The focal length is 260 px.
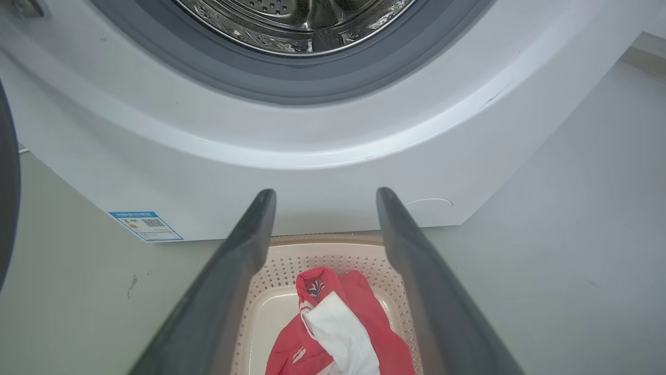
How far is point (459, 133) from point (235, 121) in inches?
9.80

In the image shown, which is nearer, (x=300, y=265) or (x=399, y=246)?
(x=399, y=246)

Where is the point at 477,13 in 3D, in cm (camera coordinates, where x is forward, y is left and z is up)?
(20.4, -12.0, 13.7)

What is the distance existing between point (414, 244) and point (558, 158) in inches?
32.72

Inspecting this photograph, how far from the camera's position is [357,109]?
27.7 centimetres

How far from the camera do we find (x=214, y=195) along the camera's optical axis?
0.352 m

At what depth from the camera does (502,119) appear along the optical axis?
0.275 metres

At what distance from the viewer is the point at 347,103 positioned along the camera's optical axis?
0.270 meters

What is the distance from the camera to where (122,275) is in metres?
0.454

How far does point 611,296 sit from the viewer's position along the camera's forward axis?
0.441 m

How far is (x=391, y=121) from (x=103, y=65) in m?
0.282

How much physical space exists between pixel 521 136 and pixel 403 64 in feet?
0.598

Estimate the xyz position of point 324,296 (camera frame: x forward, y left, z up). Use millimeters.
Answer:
(333, 8, -151)

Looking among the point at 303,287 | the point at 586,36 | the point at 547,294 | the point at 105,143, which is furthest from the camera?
the point at 547,294

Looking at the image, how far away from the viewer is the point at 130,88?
237 mm

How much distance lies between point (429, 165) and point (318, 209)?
0.176 meters

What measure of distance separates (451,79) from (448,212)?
10.46 inches

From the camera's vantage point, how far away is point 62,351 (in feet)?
1.256

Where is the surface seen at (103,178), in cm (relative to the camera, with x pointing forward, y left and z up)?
(30.6, 28.0, 0.3)

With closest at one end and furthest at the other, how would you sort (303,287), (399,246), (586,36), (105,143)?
(399,246)
(586,36)
(105,143)
(303,287)

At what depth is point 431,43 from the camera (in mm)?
221

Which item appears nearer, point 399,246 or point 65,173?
point 399,246
